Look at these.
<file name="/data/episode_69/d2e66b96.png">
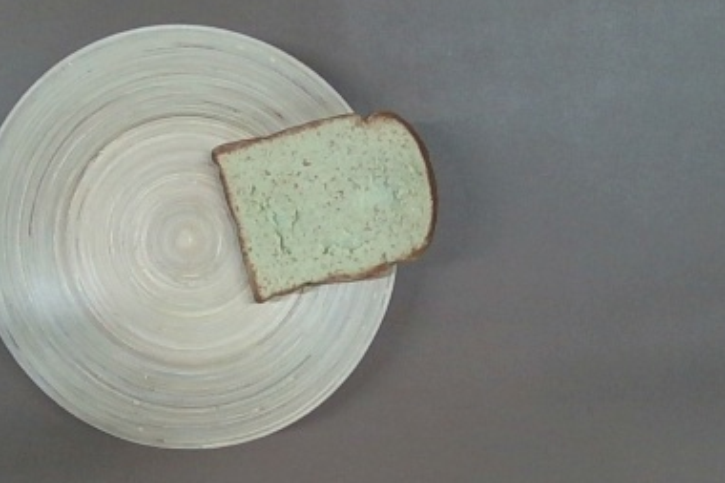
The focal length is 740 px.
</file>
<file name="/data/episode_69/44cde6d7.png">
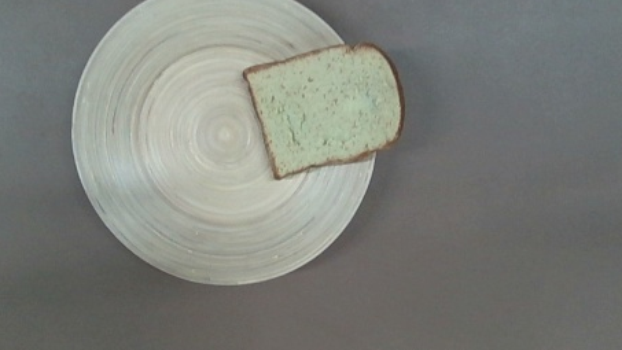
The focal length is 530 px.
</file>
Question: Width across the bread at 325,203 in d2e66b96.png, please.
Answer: 14.1 cm

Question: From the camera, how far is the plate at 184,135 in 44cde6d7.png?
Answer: 55.5 cm

